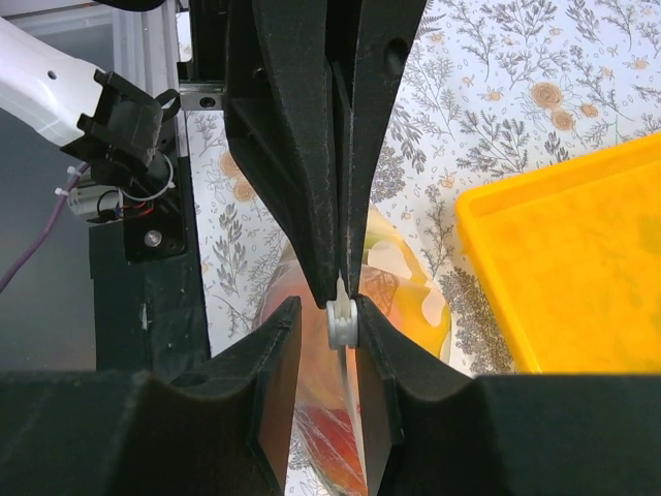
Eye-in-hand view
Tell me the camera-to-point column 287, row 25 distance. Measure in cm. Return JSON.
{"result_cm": 10.1}
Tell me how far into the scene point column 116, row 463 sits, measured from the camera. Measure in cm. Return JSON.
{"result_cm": 3.1}
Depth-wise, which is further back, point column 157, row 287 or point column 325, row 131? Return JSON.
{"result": "point column 157, row 287"}
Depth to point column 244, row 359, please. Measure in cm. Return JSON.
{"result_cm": 8.7}
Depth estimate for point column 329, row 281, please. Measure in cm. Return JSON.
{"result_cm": 13.3}
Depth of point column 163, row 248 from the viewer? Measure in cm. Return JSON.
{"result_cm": 46.2}
